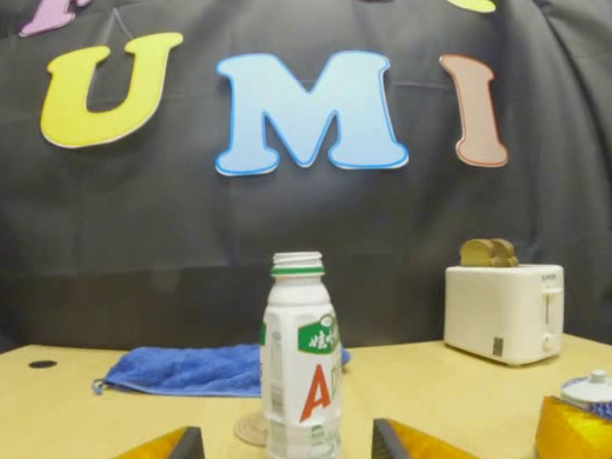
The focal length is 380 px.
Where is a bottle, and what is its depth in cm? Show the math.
Position in the image: (301, 331)
Edge pixels: (259, 364), (340, 364)
Span in the image = 340 − 259 = 81 px
True span ≈ 6.0 cm
Distance = focal length × true span / span in the image = 380 × 6.0 / 81 = 28.1 cm
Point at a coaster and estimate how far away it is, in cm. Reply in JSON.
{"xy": [248, 425], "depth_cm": 38.1}
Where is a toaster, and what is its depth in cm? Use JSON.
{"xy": [505, 301], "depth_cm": 51.4}
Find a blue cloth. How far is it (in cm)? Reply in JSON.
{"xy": [201, 372], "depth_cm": 50.7}
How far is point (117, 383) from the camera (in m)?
0.475
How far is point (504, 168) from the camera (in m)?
0.720
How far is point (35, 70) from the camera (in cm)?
63.9
